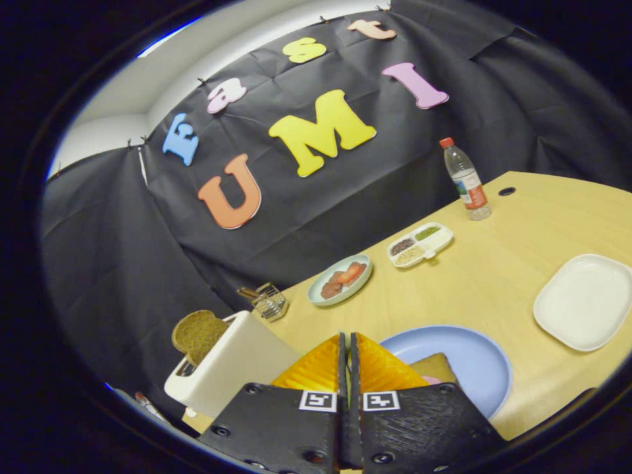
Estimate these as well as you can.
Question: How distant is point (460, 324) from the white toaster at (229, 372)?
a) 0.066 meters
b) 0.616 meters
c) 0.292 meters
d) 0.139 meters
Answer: c) 0.292 meters

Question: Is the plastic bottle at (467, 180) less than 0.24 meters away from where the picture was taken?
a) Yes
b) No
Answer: b) No

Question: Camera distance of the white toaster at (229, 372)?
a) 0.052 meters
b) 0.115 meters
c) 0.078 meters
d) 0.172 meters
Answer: d) 0.172 meters

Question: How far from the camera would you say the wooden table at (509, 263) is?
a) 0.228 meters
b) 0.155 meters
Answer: a) 0.228 meters

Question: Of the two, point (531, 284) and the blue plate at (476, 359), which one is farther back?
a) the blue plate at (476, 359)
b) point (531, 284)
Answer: b) point (531, 284)

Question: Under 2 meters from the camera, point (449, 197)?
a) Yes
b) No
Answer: a) Yes

